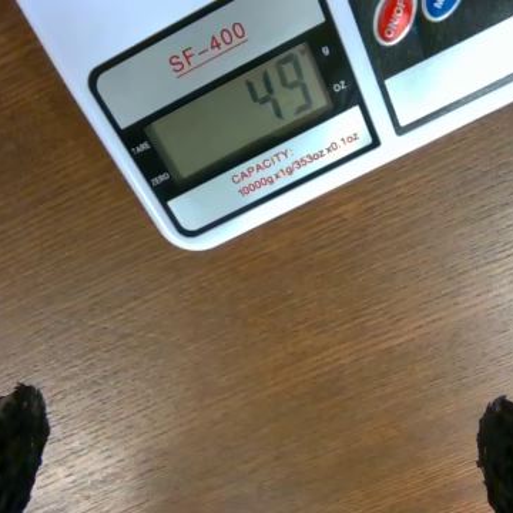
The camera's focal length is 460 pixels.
TCP to the scale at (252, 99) along tool axis (cm) = 7
sideways and up-down fingertip shift to the scale (cm; use signs: + is right and down) = -1, -5
